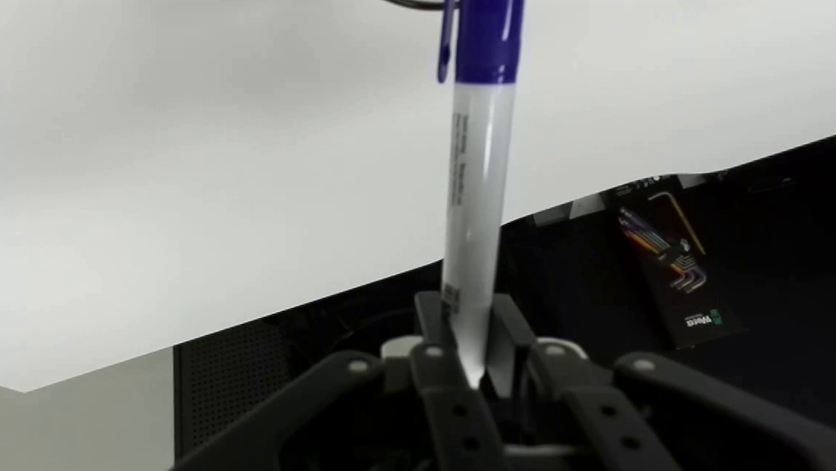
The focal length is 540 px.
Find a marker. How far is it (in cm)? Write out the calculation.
Location: (486, 167)
Endpoints: (449, 190), (503, 194)
Apparent span = √((503 − 449)² + (194 − 190)²) = 54 px
Actual span ≈ 1.4 cm
Depth = focal length × actual span / apparent span = 540 × 1.4 / 54 = 14.0 cm
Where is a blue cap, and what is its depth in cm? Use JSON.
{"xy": [475, 72], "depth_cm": 12.5}
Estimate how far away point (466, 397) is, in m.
0.102
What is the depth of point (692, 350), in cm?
69.2
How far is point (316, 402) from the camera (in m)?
0.107
